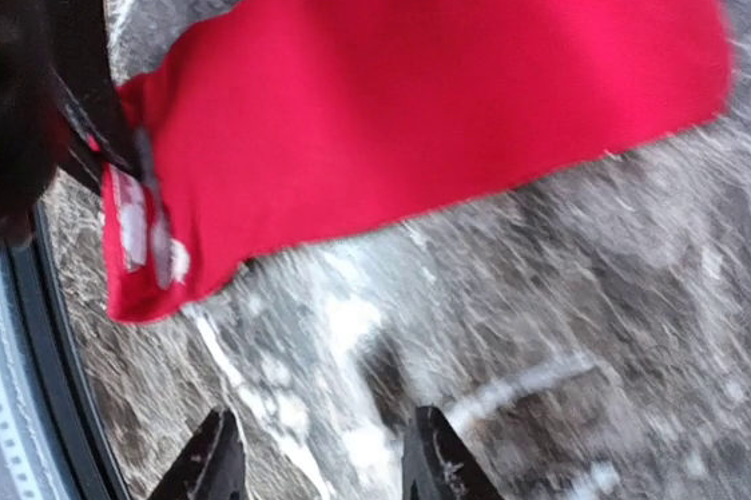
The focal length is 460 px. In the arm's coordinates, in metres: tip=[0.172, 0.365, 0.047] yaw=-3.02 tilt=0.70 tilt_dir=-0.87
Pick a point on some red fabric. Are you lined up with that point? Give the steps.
Red fabric: pixel (384, 84)
Where the gripper would land if lowered straight down: (391, 380)
Error right in the picture ≈ 0.001 m
Error up in the picture ≈ 0.074 m
Picture right, in the arm's axes = (cos(yaw), sin(yaw)) = (cos(-3.02), sin(-3.02)) = (-0.993, -0.121)
Picture up, in the arm's axes = (-sin(yaw), cos(yaw)) = (0.121, -0.993)
Move = error right × picture right + error up × picture up = 0.001 × (-0.993, -0.121) + 0.074 × (0.121, -0.993) = (0.008, -0.074) m
Goal = tip + move = (0.172, 0.365) + (0.008, -0.074) = (0.180, 0.291) m
Length of the move = √(0.008² + (-0.074)²) = 0.074 m
Lined up (within 0.02 m)? 0.074 ≥ 0.02, so no
